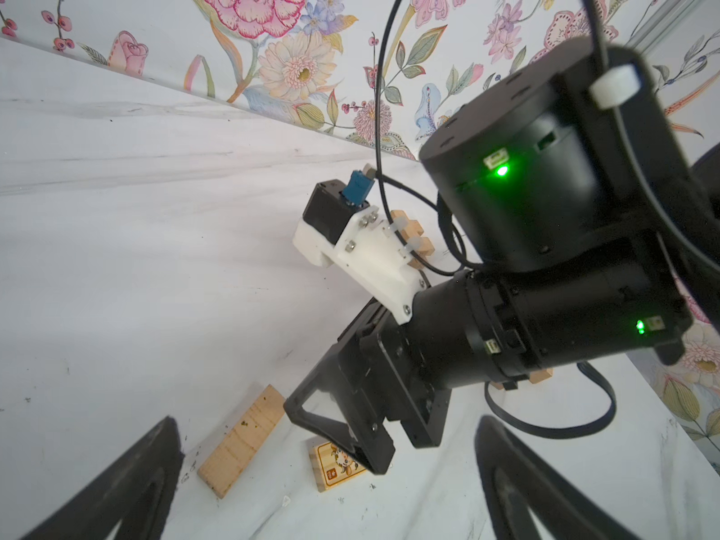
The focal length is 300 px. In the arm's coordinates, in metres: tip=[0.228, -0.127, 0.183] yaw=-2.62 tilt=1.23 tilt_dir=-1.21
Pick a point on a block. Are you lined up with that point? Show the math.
Block: pixel (221, 469)
Spot straight below the gripper: (227, 504)
Error right in the image: about -0.011 m
Error up in the image: about 0.017 m
Image right, in the arm's axes = (cos(yaw), sin(yaw)) = (cos(-2.62), sin(-2.62)) = (-0.867, -0.498)
Image up, in the arm's axes = (-sin(yaw), cos(yaw)) = (0.498, -0.867)
Move = error right * image right + error up * image up = -0.011 * (-0.867, -0.498) + 0.017 * (0.498, -0.867) = (0.018, -0.009) m
Goal = tip + move = (0.228, -0.127) + (0.018, -0.009) = (0.246, -0.136) m
Distance to move = sqrt(0.018^2 + (-0.009)^2) = 0.02012 m
Lined up (within 0.02 m)? 0.02012 >= 0.02, so no
